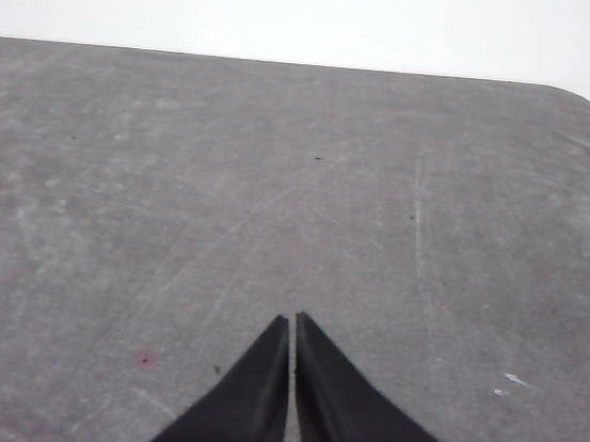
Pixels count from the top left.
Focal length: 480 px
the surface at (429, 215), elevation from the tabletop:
0 mm
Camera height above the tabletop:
205 mm
